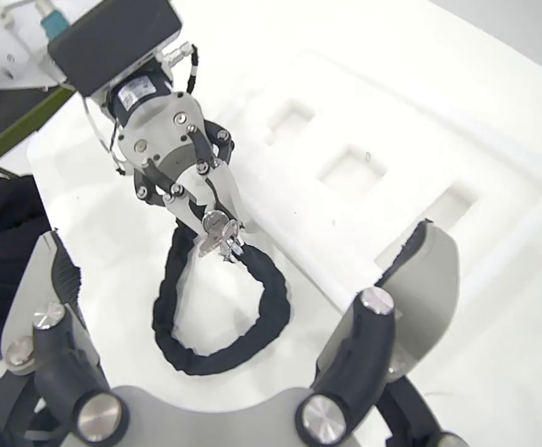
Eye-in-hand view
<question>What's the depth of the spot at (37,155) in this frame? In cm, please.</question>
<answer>47.2 centimetres</answer>
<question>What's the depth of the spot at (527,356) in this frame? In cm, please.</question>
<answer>26.1 centimetres</answer>
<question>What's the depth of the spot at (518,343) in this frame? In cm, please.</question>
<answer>26.5 centimetres</answer>
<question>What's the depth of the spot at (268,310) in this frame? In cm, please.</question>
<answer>30.6 centimetres</answer>
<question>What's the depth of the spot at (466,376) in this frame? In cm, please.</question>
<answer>26.8 centimetres</answer>
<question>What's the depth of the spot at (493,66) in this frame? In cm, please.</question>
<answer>31.7 centimetres</answer>
